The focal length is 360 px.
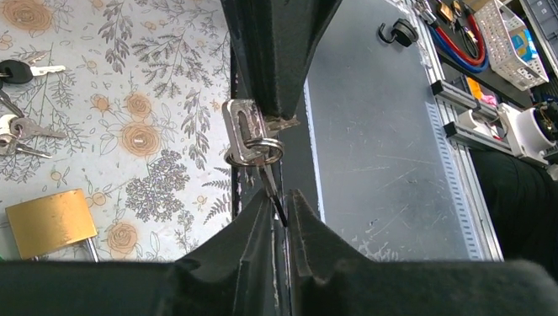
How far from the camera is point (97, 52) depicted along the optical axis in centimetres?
40.0

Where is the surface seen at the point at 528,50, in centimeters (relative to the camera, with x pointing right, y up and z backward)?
(88.7, 38.2, -124.9)

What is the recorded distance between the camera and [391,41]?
0.80 metres

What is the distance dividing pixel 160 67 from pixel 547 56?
412.7 centimetres

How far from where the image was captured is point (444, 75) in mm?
959

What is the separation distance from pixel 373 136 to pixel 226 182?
0.999 feet

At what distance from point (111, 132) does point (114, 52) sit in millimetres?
102

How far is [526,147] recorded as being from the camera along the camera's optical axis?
2.935 feet

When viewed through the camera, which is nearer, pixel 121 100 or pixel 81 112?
pixel 81 112

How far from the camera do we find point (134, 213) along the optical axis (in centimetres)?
35.6

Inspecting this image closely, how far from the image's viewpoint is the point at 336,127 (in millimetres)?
575

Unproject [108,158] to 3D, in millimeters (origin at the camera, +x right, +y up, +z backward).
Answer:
(-170, 0, -362)

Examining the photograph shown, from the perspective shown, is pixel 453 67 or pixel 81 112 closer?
pixel 81 112

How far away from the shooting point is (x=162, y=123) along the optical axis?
411mm

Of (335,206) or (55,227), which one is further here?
(335,206)

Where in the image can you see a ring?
(254, 150)

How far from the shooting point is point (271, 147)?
0.11m

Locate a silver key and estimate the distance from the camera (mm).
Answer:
(241, 124), 110 mm

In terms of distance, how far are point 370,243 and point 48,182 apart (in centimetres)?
40.1
